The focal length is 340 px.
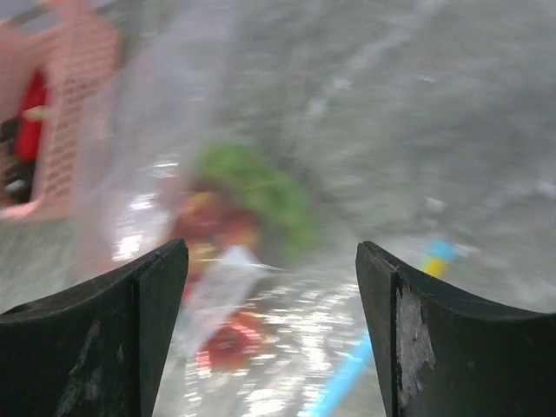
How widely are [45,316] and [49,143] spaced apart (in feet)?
1.285

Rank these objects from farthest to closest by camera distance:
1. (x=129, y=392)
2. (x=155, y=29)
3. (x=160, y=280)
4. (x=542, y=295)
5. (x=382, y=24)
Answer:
(x=155, y=29) > (x=382, y=24) > (x=542, y=295) > (x=160, y=280) > (x=129, y=392)

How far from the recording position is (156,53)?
1.501 feet

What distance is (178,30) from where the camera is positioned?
1.475 feet

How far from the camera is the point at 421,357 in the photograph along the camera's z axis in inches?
3.35

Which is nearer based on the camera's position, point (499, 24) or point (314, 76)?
point (499, 24)

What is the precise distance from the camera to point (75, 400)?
0.069 meters

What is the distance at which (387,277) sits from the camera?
4.34 inches

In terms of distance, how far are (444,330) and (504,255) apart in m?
0.221

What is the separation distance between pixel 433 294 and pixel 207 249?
30.1 centimetres

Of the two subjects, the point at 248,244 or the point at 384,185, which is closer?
the point at 384,185

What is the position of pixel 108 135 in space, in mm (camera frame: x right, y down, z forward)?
(-236, -95, 453)

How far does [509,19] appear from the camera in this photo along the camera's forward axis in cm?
28.5

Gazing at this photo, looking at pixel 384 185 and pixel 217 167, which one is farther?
pixel 217 167

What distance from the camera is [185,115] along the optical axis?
412 mm

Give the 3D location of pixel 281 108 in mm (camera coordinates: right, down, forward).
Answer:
(-3, -103, 359)

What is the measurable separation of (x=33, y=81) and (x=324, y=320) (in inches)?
22.74

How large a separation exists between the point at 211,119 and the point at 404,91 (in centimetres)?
21.1

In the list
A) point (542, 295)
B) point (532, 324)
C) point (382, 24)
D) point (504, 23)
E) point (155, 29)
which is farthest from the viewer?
point (155, 29)

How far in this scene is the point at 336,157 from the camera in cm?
32.3

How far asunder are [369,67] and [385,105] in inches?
1.76

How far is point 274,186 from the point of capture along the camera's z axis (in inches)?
13.51

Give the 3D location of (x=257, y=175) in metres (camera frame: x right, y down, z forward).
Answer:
(-0.028, -0.031, 0.353)
